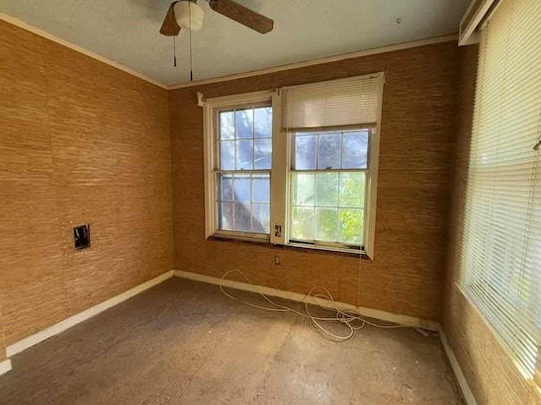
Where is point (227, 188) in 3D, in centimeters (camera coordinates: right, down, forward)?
(-52, -17, 316)

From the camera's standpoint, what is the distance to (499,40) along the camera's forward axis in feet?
4.63

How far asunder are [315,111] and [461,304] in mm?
1961

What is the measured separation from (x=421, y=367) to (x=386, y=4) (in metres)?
2.48

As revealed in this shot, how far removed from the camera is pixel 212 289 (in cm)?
304

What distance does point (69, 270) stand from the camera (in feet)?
7.39

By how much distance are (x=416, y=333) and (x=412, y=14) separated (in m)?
2.47

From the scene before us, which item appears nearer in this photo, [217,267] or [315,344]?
[315,344]

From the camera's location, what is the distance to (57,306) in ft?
7.14

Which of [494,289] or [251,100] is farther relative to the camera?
[251,100]

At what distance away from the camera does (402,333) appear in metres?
2.21

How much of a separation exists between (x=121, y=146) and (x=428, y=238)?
3.04m

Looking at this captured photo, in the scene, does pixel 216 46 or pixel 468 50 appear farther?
pixel 216 46

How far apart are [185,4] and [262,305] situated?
2512 mm

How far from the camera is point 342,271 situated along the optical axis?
2544 millimetres

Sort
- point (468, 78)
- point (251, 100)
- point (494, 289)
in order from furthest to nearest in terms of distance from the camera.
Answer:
point (251, 100) → point (468, 78) → point (494, 289)

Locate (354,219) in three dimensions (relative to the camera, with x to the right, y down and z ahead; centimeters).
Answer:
(82, 17, 254)

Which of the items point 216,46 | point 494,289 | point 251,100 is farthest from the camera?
point 251,100

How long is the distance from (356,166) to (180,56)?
6.34 feet

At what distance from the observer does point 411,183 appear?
7.31ft

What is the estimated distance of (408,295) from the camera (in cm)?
231

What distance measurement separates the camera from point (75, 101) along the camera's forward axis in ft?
7.41

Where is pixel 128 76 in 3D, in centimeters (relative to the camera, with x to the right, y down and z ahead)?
(-148, -130, 271)
